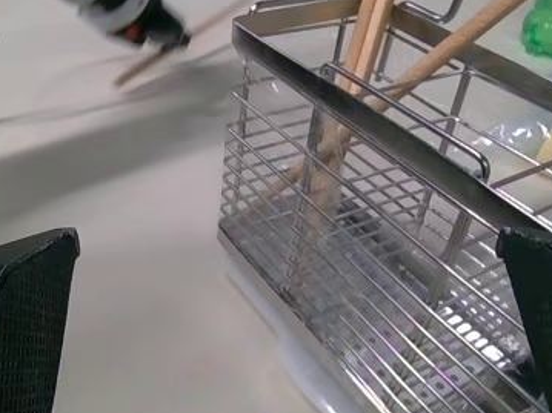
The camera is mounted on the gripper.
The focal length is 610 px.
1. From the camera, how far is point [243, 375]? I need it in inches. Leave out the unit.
11.2
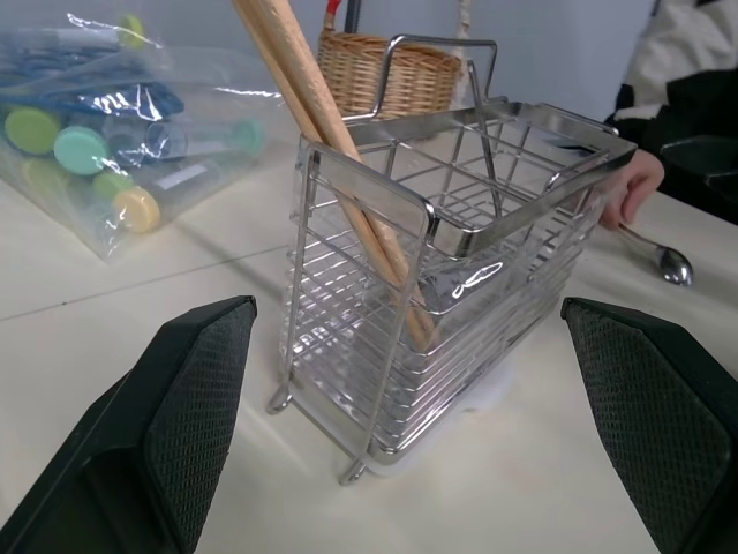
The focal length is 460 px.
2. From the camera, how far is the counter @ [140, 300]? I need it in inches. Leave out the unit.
11.1
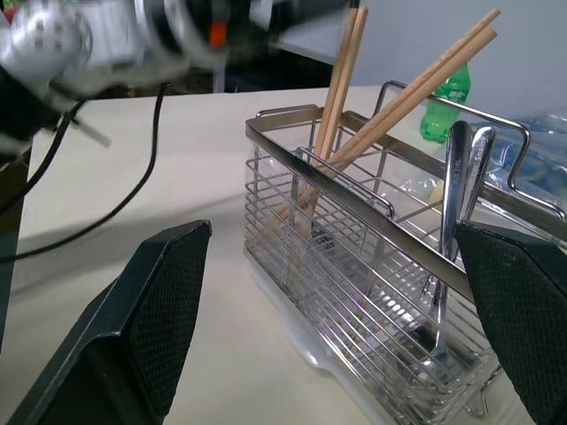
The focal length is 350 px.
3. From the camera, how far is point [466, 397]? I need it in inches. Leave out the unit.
7.0
